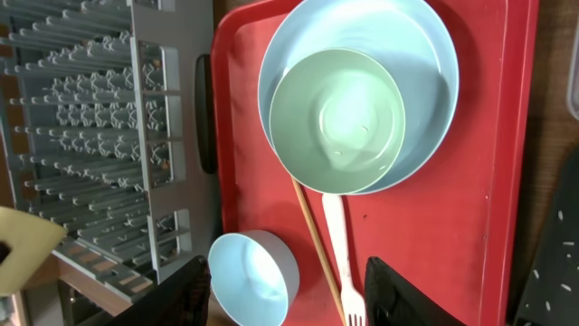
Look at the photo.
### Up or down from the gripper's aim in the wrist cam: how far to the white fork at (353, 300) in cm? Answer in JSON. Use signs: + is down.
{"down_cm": 18.7}

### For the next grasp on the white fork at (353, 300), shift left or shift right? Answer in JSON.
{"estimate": "right"}

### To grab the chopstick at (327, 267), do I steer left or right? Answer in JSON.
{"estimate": "right"}

